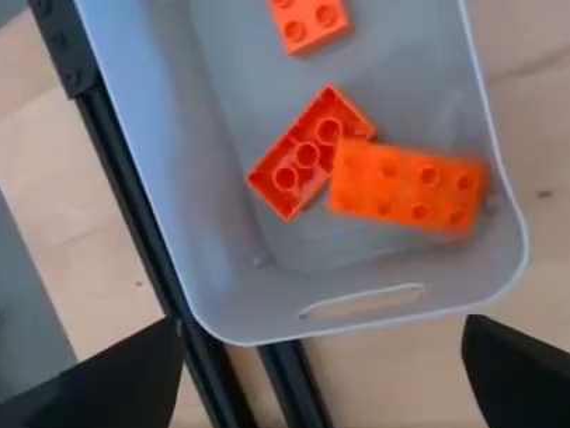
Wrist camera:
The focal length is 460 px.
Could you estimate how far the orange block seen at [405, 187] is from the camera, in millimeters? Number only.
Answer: 202
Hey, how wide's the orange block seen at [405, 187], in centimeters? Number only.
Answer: 3.2
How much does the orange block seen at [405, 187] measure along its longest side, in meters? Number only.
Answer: 0.065
